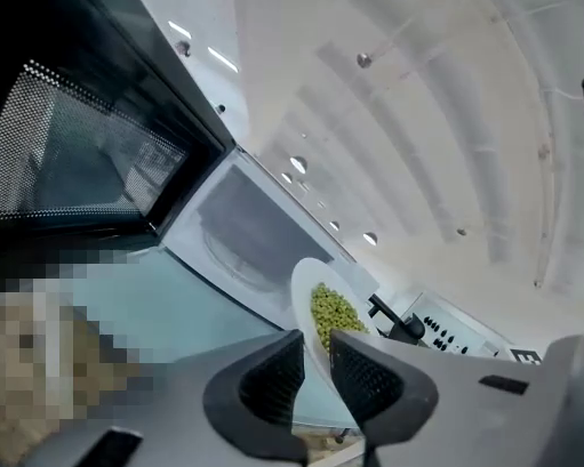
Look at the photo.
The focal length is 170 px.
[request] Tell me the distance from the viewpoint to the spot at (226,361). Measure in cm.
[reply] That's 6.6 centimetres.
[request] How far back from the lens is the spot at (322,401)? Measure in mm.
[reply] Approximately 259 millimetres.
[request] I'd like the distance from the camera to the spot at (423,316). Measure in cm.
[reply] 431.6 centimetres.
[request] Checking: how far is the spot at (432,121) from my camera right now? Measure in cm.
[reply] I'd estimate 203.1 centimetres.
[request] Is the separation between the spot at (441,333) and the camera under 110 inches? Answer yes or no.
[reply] no
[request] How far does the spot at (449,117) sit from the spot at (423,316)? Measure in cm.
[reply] Close to 565.4 centimetres.
